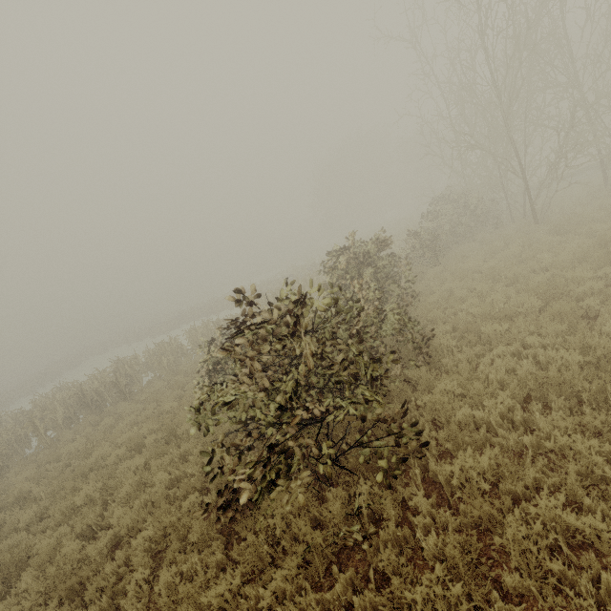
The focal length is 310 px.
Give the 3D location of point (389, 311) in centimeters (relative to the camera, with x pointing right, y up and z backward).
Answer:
(201, -15, -728)

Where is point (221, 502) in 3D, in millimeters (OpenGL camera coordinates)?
(-1208, -2851, -4418)

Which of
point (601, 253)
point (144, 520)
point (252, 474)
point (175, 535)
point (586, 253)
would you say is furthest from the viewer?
point (586, 253)

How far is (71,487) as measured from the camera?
8477mm

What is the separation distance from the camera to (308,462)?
20.9 feet

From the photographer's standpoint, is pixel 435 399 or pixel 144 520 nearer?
pixel 435 399

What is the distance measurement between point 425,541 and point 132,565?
17.8 ft

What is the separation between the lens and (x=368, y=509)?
474 cm

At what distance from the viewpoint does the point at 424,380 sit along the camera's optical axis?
22.3 feet

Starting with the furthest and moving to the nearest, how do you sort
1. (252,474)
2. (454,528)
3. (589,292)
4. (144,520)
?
(589,292) → (144,520) → (454,528) → (252,474)

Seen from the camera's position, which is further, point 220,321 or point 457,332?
point 220,321

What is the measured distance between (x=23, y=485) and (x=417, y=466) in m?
11.9

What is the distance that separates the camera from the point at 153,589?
504cm

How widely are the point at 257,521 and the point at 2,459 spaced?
48.0ft

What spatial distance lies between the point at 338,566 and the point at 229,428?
4.92 meters

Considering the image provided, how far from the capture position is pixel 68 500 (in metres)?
7.60

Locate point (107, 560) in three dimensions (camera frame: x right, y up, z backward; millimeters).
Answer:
(-3931, -5068, -6062)

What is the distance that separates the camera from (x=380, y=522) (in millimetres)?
4555

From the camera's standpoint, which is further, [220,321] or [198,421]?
[220,321]

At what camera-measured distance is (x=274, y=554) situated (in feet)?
15.1
